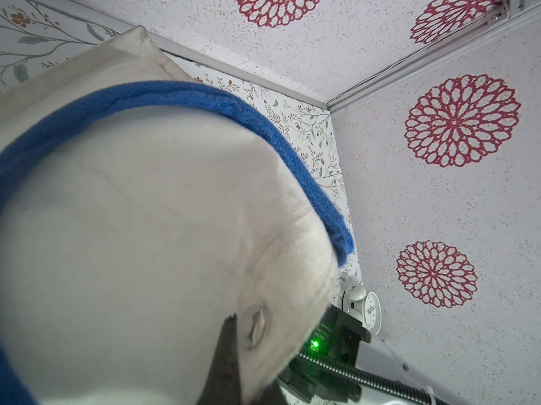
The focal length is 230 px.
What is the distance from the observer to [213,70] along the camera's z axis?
0.432 meters

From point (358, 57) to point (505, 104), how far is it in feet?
1.071

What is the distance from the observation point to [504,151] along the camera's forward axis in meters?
0.567

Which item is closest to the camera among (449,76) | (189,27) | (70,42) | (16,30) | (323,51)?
(16,30)

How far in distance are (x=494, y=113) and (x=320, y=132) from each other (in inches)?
14.72

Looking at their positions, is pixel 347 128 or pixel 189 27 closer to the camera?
pixel 189 27

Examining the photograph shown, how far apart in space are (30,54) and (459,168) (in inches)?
33.14

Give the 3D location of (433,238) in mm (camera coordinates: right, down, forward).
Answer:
(434, 90, 668)

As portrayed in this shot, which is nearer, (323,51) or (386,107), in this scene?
(323,51)

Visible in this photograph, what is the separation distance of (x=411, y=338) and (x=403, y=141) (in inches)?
21.49

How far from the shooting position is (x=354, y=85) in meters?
0.717

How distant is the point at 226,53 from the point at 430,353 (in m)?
0.903

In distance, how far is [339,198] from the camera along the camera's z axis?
2.268ft

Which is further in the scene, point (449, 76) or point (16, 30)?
point (449, 76)

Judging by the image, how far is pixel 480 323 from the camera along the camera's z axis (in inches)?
24.30

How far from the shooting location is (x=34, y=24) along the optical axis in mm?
235

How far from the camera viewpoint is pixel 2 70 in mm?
209

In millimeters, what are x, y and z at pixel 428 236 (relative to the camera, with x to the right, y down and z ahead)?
(426, 87, 675)

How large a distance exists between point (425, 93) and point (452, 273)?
1.476ft

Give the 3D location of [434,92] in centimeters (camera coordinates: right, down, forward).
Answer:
(42.0, -26.7, 64.1)

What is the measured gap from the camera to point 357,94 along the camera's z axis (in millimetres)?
732

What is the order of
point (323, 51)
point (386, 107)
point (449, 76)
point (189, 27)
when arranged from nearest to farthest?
point (189, 27)
point (323, 51)
point (449, 76)
point (386, 107)

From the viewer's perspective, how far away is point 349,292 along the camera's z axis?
0.655 meters
